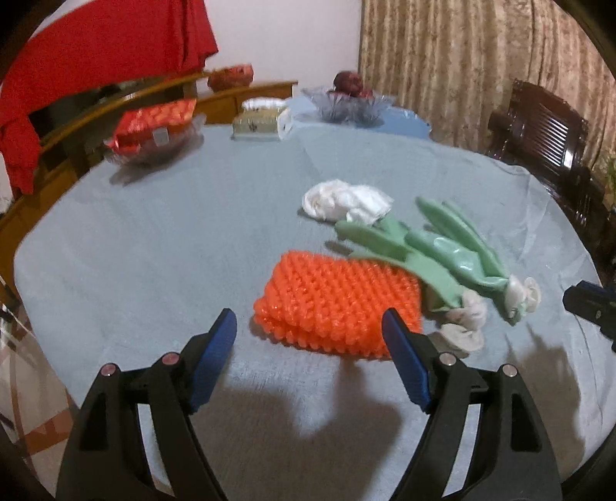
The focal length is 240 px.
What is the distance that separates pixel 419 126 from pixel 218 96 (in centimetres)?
95.0

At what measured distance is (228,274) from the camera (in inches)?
7.92

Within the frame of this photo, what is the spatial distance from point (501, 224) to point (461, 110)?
2.031 m

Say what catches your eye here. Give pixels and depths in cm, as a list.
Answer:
- crumpled white tissue [347, 202]: 21.9 cm

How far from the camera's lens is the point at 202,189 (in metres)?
0.314

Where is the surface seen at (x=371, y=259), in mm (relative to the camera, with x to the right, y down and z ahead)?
(46, 5, 173)

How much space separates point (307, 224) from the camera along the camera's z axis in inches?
9.80

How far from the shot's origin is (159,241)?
0.768 ft

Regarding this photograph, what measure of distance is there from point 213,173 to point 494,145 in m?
1.428

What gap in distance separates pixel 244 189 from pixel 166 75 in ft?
3.303

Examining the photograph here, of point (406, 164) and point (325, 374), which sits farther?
point (406, 164)

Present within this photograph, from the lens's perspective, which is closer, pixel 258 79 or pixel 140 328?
pixel 140 328

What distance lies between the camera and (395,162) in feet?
1.208

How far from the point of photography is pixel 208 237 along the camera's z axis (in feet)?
0.777

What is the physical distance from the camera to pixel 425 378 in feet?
0.220

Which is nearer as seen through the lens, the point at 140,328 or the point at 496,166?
the point at 140,328

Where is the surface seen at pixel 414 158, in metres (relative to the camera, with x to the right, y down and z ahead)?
(0.191, -0.175, 0.382)

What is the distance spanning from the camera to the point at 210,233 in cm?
24.3
